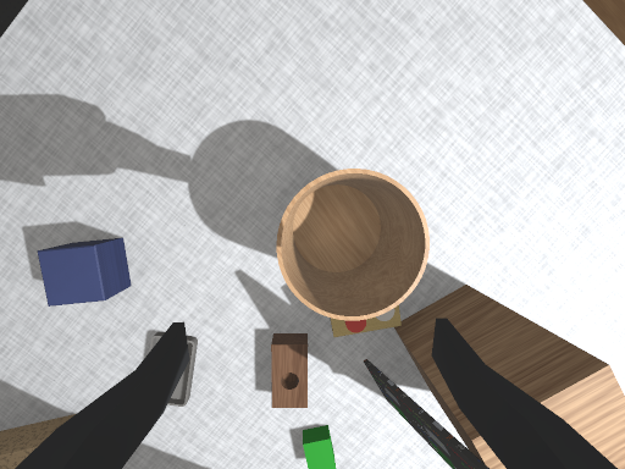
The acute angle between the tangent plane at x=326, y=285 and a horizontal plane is 86 deg.
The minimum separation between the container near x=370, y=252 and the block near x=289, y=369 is 63 mm.
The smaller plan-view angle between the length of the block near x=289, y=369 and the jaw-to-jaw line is 89 deg.
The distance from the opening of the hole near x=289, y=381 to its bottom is 14 mm.
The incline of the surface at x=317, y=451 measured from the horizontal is 0 deg.
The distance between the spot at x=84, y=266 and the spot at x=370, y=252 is 249 mm.
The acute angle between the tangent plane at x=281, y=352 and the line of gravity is 90 deg.
